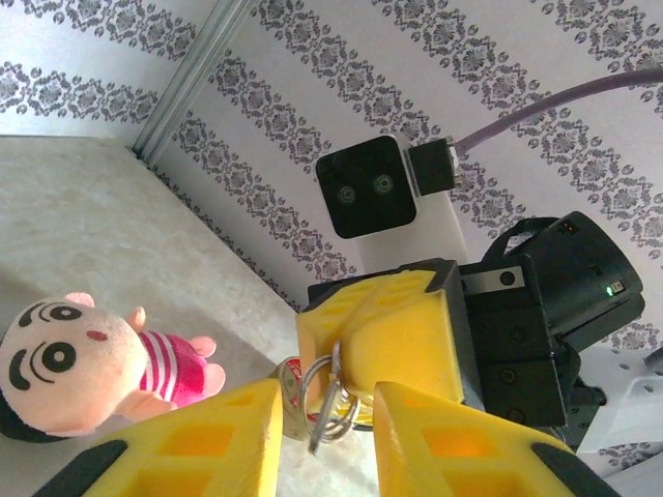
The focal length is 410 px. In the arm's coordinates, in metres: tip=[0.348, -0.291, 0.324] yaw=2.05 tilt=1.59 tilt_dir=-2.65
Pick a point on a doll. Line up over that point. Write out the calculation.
Doll: pixel (83, 362)
Spot straight below the gripper: below the picture
Gap right in the picture ≈ -0.059 m
Gap up in the picture ≈ 0.159 m
Picture right, in the arm's axes = (cos(yaw), sin(yaw)) = (cos(2.05), sin(2.05)) = (-0.461, 0.887)
Picture up, in the arm's axes = (-sin(yaw), cos(yaw)) = (-0.887, -0.461)
Move = gap right × picture right + gap up × picture up = -0.059 × (-0.461, 0.887) + 0.159 × (-0.887, -0.461) = (-0.114, -0.126) m
Goal = tip + move = (0.348, -0.291) + (-0.114, -0.126) = (0.234, -0.417) m
Length of the move = √((-0.114)² + (-0.126)²) = 0.170 m
Lined up already (within 0.02 m)? 0.170 ≥ 0.02, so no
